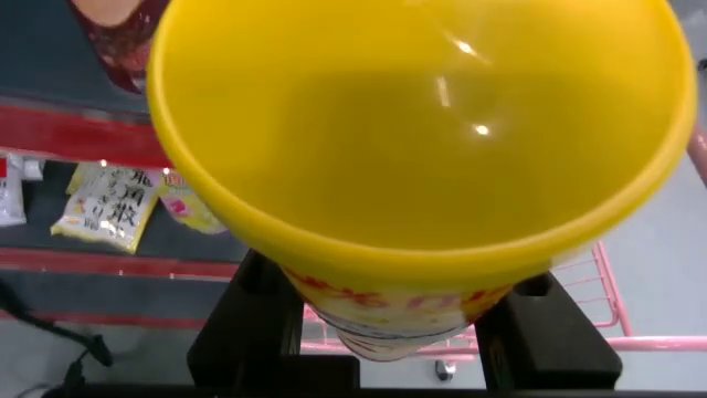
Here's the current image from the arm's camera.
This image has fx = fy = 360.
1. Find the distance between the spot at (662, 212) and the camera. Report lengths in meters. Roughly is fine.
1.69
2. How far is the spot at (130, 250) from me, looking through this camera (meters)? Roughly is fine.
0.60
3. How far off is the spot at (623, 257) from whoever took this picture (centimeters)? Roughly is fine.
154
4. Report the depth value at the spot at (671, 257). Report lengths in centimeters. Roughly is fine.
160
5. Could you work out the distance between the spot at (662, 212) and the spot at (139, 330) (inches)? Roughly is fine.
85
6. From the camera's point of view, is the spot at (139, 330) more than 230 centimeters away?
no
